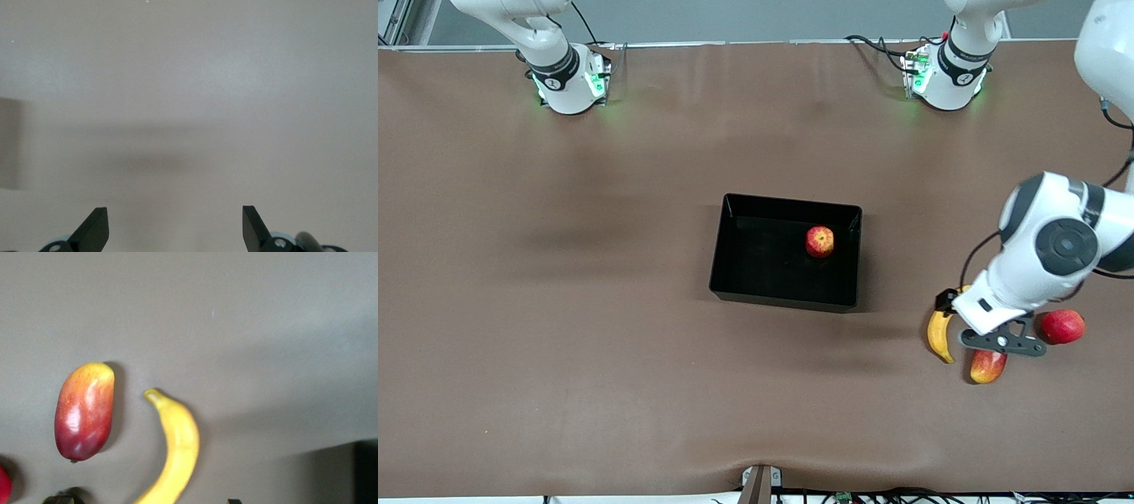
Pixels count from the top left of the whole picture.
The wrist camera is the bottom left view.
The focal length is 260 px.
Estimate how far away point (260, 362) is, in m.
0.31
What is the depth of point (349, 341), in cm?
29.6
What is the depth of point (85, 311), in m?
0.32
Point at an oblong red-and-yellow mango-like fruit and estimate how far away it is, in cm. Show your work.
Location: (84, 419)
Opposite edges: (80, 460), (87, 363)
Size in the image = sqrt((87 - 80)**2 + (460 - 363)**2) = 97 px
Real size ~ 11.5 cm
Depth = focal length * real size / size in the image = 260 * 11.5 / 97 = 30.8 cm
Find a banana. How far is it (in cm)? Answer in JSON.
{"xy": [171, 462], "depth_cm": 30.1}
